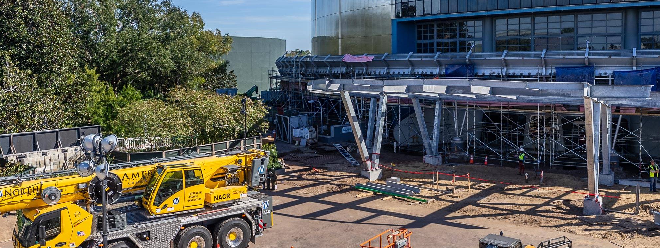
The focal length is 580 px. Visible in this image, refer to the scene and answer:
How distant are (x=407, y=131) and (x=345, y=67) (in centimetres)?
713

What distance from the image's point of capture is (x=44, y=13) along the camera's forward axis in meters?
30.1

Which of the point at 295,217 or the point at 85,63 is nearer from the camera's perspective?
the point at 295,217

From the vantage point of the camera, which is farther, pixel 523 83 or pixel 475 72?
pixel 475 72

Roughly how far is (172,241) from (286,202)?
717cm

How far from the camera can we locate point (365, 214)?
1854 centimetres

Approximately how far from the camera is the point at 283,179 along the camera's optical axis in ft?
81.0

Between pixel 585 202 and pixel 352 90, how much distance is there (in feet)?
29.9

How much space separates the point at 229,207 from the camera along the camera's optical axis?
14.6 m

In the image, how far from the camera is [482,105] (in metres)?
29.5

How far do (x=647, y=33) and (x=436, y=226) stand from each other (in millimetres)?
21403

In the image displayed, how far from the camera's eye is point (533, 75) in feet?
99.1

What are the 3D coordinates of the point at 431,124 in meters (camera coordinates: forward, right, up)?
(35.38, 6.18, -0.04)

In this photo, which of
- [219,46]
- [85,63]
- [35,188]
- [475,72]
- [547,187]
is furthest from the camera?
[219,46]

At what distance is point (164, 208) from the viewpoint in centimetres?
1361

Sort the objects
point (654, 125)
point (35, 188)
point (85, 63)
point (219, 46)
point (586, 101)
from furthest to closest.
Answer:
point (219, 46)
point (85, 63)
point (654, 125)
point (586, 101)
point (35, 188)

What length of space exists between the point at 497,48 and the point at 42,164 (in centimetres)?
2657

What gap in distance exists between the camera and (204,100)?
26897 mm

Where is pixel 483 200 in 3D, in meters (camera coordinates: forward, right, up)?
(20.15, 5.31, -2.66)

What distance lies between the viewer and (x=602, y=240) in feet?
50.5

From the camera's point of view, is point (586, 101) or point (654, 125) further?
point (654, 125)

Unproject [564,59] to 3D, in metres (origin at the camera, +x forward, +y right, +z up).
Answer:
(29.01, 11.77, 3.25)

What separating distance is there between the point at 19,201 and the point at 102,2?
102ft
